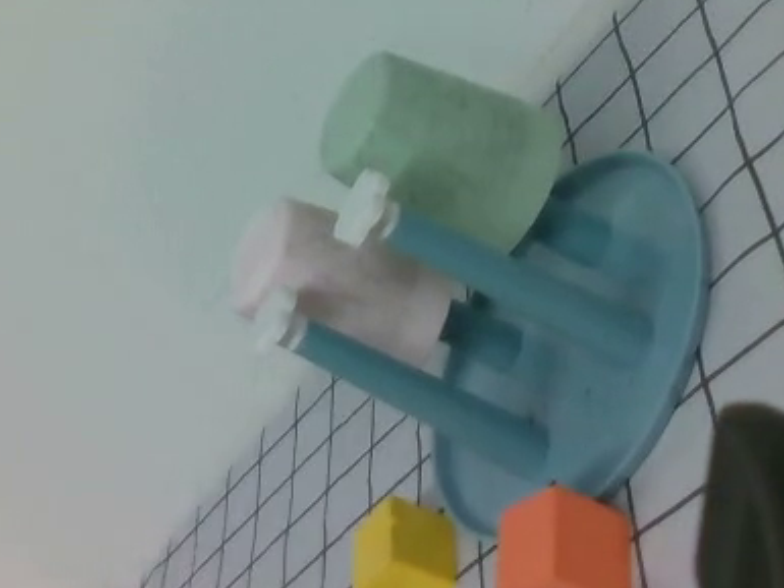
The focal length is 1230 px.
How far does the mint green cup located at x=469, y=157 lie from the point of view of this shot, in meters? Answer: 0.413 meters
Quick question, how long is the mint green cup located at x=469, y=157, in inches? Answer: 3.2 inches
